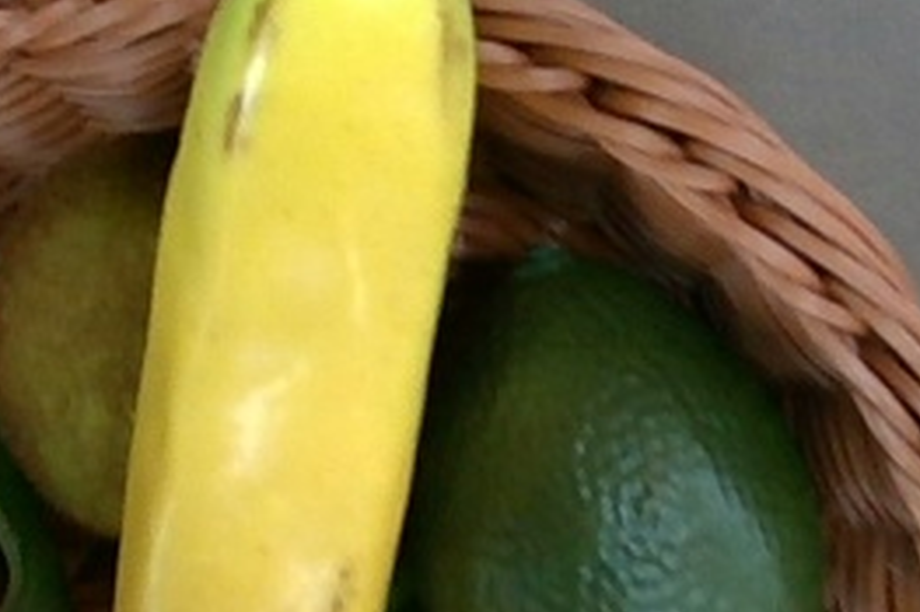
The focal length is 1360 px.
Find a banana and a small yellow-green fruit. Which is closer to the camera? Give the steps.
Banana: pixel (267, 536), depth ≈ 17.8 cm
Small yellow-green fruit: pixel (68, 326), depth ≈ 20.7 cm
Depths: 17.8 < 20.7
Closer to the camera: banana
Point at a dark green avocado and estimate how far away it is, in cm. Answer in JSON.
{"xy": [617, 519], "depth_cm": 19.2}
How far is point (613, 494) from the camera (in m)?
0.192
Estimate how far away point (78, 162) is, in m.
0.215
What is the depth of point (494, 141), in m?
0.215
